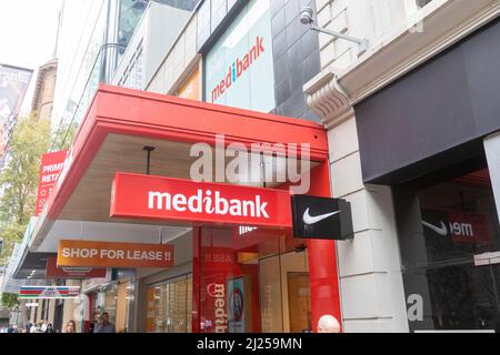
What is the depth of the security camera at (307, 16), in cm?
614.1
